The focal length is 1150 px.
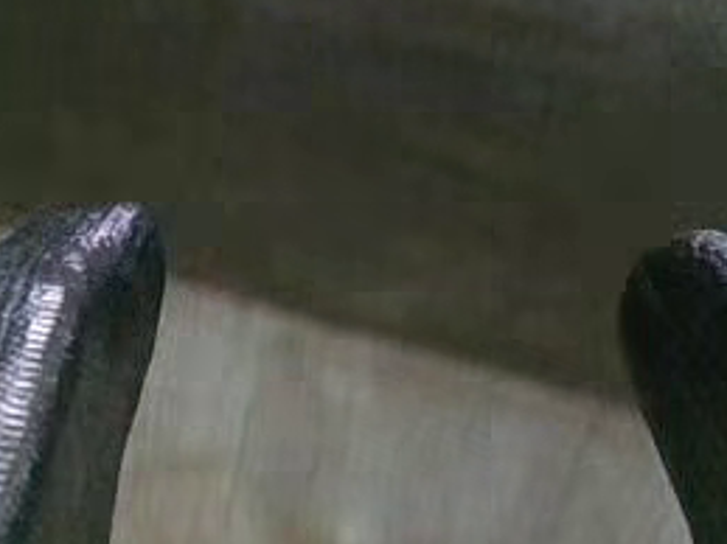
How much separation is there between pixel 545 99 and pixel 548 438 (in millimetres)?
93

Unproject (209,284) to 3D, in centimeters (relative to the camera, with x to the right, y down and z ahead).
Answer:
(-2.7, 0.2, 20.0)

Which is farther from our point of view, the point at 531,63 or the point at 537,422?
the point at 537,422

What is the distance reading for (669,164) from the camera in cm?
15.9

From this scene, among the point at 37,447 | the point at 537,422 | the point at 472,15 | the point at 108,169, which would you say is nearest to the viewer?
the point at 37,447

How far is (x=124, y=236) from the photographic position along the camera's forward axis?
9.4 cm

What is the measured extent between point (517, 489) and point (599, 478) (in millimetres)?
18

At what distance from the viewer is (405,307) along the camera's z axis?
189 mm

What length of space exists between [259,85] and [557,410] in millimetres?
95

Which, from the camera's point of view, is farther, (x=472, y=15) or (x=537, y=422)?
(x=537, y=422)

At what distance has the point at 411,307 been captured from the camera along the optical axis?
7.45 inches

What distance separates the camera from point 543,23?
15.1 cm

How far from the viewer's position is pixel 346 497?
0.856ft

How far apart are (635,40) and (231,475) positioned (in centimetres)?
15.6

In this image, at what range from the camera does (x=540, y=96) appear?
15.8 centimetres

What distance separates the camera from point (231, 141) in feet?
0.580

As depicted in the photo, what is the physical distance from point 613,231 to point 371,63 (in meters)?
0.043

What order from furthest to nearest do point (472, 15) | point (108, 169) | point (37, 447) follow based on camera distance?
1. point (108, 169)
2. point (472, 15)
3. point (37, 447)

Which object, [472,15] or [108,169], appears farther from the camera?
[108,169]

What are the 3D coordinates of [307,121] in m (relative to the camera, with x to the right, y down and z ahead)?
(-0.009, -0.023, 0.171)

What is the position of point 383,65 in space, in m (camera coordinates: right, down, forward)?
(0.003, -0.029, 0.161)

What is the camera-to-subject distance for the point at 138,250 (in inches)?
3.79

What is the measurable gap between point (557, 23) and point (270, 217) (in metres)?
0.059
